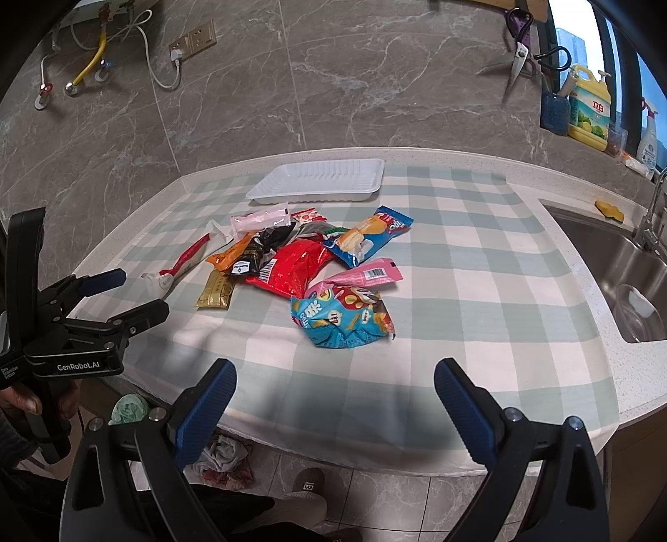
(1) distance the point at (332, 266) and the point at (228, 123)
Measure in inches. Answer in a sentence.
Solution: It's about 22.5in.
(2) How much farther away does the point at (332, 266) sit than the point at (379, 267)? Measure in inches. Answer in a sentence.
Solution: The gap is 1.7in.
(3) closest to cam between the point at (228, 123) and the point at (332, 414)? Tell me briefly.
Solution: the point at (332, 414)
